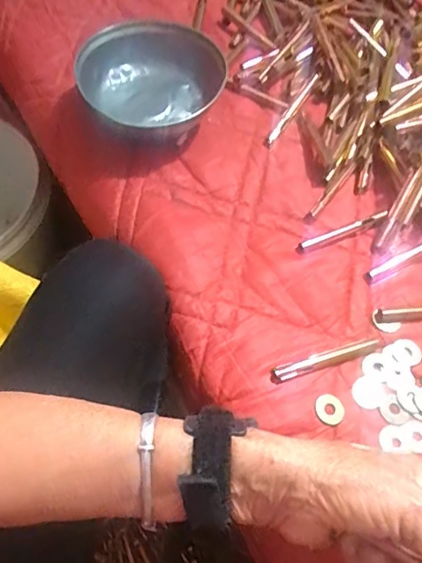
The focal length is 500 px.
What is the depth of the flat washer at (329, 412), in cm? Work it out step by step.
Endpoints: (330, 394), (330, 426)
Real size ≈ 2.4 cm
Size in pixels = 426 - 394 = 32 px
Depth = focal length * real size / size in pixels = 500 * 2.4 / 32 = 37.5 cm
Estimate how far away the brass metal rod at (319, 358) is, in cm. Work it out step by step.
Endpoints: (270, 377), (381, 341)
Real size ≈ 9.1 cm
Size in pixels = sqrt((381 - 270)^2 + (377 - 341)^2) = 117 px
Depth = focal length * real size / size in pixels = 500 * 9.1 / 117 = 38.9 cm
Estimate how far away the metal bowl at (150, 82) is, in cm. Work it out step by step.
Endpoints: (73, 75), (227, 75)
Real size ≈ 15.4 cm
Size in pixels = 227 - 73 = 154 px
Depth = focal length * real size / size in pixels = 500 * 15.4 / 154 = 50.0 cm
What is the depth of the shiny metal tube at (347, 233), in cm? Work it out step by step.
Endpoints: (296, 250), (387, 215)
Real size ≈ 8.7 cm
Size in pixels = sqrt((387 - 296)^2 + (250 - 215)^2) = 97 px
Depth = focal length * real size / size in pixels = 500 * 8.7 / 97 = 44.8 cm
